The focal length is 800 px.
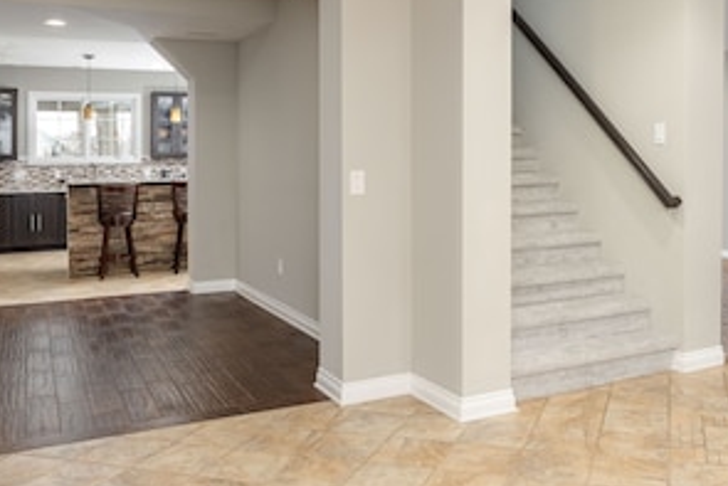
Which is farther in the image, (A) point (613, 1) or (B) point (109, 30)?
(B) point (109, 30)

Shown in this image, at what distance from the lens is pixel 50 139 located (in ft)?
35.6

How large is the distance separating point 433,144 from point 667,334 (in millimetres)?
1793

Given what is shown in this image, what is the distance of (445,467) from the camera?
10.5 ft

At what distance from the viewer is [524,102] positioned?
18.0 ft

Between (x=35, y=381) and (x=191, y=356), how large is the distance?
0.83 meters

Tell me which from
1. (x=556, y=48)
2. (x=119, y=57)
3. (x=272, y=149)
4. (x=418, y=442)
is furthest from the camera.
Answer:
(x=119, y=57)

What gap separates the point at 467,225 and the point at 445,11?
3.30ft

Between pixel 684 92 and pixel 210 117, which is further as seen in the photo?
pixel 210 117

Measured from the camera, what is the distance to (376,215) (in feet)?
12.9

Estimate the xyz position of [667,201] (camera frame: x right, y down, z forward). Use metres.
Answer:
(1.66, -0.23, 4.20)

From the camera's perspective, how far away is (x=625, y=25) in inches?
176

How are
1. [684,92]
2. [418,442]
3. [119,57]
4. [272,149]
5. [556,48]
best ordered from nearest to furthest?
1. [418,442]
2. [684,92]
3. [556,48]
4. [272,149]
5. [119,57]

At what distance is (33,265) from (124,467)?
613 cm

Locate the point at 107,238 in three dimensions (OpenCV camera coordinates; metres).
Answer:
(-2.34, -0.08, 7.71)

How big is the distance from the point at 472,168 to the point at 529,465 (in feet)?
4.18

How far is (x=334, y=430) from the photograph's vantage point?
3.64 m

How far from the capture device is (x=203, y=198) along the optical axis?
7026 mm

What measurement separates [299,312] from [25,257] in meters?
5.06

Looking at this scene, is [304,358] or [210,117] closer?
[304,358]

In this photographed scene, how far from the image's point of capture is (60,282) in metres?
7.72

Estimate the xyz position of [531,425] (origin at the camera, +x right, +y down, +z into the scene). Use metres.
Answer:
(0.76, 0.80, 3.60)

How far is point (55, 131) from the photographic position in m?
10.8
